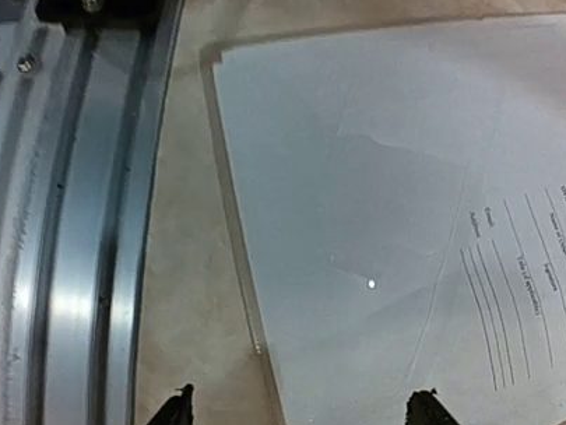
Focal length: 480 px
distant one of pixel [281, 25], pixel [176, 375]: Pixel [281, 25].
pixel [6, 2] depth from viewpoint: 22 cm.
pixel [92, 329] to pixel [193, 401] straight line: 5 cm.
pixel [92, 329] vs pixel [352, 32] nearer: Pixel [92, 329].
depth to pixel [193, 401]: 19 cm.
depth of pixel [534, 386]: 20 cm.
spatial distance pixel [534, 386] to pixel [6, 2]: 34 cm.
